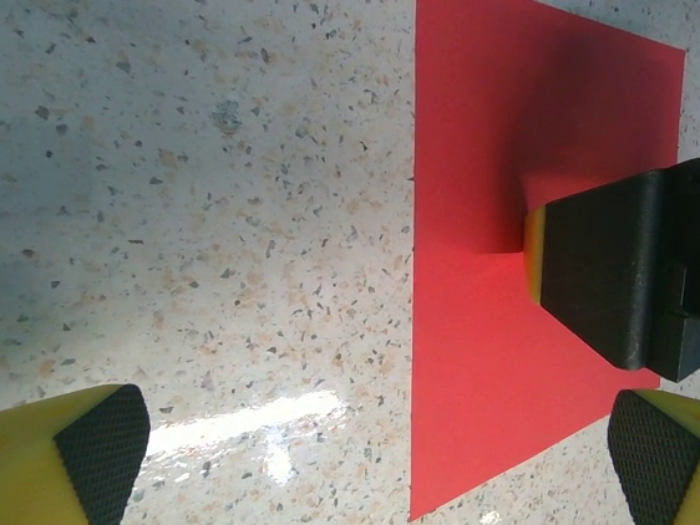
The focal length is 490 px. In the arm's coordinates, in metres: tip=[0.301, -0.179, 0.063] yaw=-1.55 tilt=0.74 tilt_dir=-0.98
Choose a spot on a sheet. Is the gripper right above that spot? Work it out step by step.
Sheet: pixel (495, 147)
Going straight down, the gripper lands at: (260, 339)
Gap right in the picture: about 0.095 m
Gap up in the picture: about 0.057 m
Picture right, in the arm's axes = (cos(yaw), sin(yaw)) = (cos(-1.55), sin(-1.55)) = (0.021, -1.000)
Picture up, in the arm's axes = (-sin(yaw), cos(yaw)) = (1.000, 0.021)
Move = gap right * picture right + gap up * picture up = 0.095 * (0.021, -1.000) + 0.057 * (1.000, 0.021) = (0.059, -0.094) m
Target = tip + move = (0.301, -0.179) + (0.059, -0.094) = (0.360, -0.273) m
Distance to move = sqrt(0.059^2 + (-0.094)^2) = 0.111 m
Lined up (within 0.02 m)? 0.111 >= 0.02, so no
